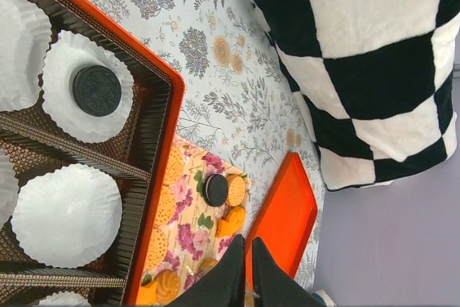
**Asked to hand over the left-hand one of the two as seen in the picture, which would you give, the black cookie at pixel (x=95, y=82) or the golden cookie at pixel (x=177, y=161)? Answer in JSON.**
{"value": "the black cookie"}

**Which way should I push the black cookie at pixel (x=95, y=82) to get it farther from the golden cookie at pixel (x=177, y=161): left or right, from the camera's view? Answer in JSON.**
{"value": "left"}

